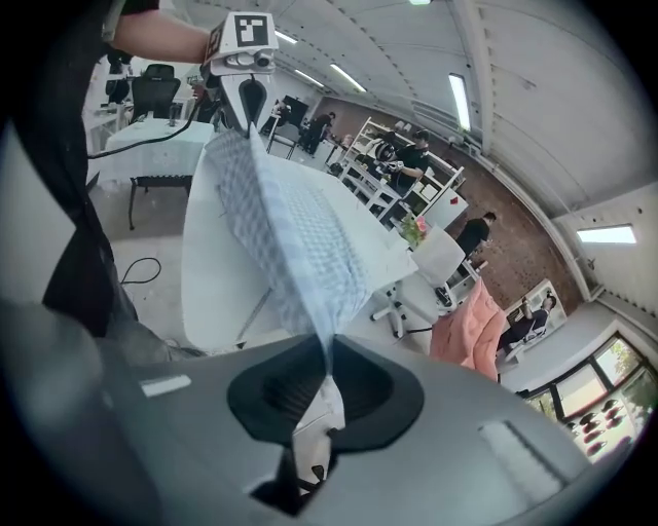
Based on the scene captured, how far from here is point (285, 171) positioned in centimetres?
54.3

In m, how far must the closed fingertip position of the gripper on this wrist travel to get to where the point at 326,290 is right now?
0.151

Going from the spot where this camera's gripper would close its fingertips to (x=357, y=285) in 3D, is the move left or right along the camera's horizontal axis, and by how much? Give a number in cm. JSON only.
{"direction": "right", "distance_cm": 5.6}

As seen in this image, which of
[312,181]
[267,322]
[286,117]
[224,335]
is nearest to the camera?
[224,335]

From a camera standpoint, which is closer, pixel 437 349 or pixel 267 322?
pixel 267 322

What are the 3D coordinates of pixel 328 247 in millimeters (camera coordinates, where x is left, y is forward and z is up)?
(9, 341, 24)

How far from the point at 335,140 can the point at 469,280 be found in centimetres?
607.6

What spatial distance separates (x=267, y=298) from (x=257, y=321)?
36mm

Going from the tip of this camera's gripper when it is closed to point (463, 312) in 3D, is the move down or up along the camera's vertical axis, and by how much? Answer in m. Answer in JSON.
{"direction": "down", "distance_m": 0.373}

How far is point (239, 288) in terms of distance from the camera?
0.188 m

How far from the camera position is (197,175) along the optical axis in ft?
0.922

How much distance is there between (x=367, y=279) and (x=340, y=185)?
63.2 cm

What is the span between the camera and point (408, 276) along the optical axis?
1234 millimetres

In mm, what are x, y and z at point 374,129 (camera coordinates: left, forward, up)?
(-1178, 3552, 3592)

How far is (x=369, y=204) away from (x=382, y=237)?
4.962ft

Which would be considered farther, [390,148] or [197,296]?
[390,148]

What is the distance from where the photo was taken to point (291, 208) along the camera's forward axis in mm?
376

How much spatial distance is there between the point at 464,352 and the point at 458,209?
2801 millimetres

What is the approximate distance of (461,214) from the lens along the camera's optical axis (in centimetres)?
246.1

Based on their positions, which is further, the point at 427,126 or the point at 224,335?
the point at 427,126

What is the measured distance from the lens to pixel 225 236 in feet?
0.743

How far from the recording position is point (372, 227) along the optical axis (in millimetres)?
606

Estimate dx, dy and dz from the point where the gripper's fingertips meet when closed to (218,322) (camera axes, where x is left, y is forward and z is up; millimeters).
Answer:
(125, 42, -22)

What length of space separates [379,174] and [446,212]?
1.800 metres

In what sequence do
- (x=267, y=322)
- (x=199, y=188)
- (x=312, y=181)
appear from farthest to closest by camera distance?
1. (x=312, y=181)
2. (x=199, y=188)
3. (x=267, y=322)

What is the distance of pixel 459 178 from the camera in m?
2.522

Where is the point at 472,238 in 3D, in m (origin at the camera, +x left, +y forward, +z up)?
(-2.360, 2.091, 0.318)
